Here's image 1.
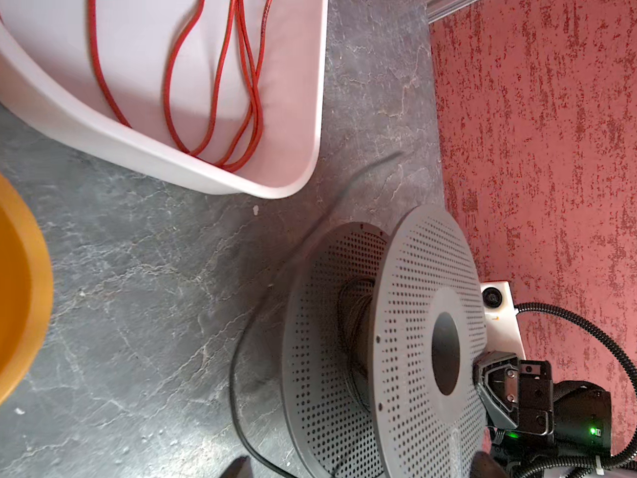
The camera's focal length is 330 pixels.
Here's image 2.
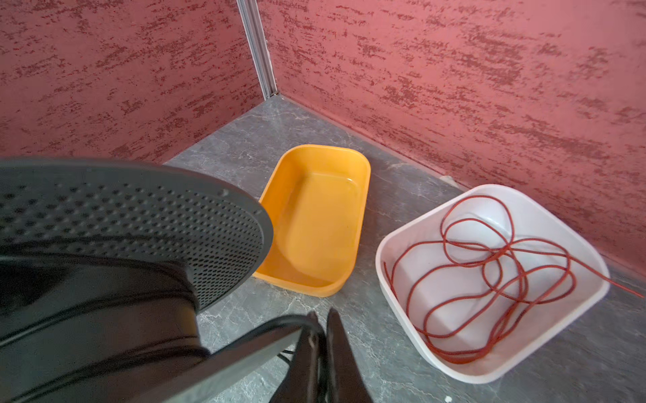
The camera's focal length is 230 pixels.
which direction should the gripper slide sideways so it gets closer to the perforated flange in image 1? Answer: right
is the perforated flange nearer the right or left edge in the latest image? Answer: left
